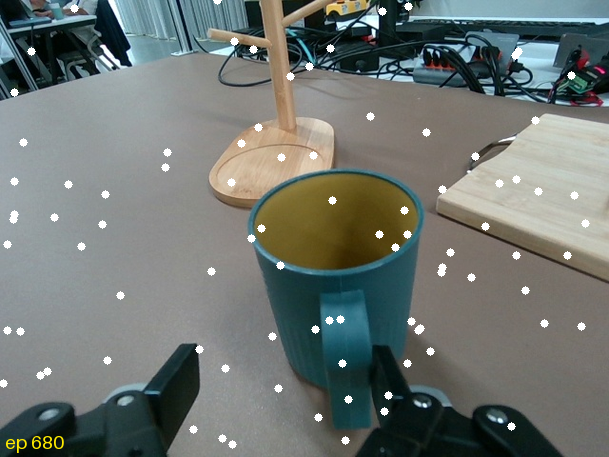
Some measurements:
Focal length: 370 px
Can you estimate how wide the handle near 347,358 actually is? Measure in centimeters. I'd say 1.8 cm.
